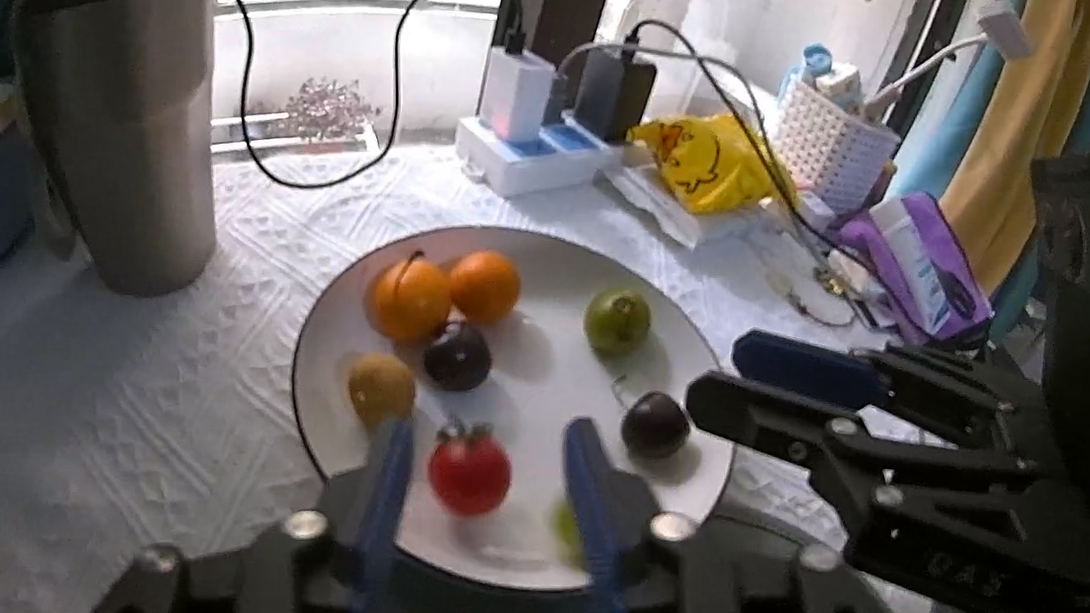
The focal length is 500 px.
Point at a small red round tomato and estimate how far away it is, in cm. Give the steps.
Pixel: (468, 477)
Opposite edges: (427, 469), (511, 469)
Span in the image = 511 − 427 = 84 px
Real span ≈ 2.6 cm
Depth = focal length × real span / span in the image = 500 × 2.6 / 84 = 15.5 cm
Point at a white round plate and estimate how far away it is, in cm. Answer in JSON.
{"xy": [545, 263], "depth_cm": 24.9}
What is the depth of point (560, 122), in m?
0.362
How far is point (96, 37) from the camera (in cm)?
11.7
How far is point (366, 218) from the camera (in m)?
0.282
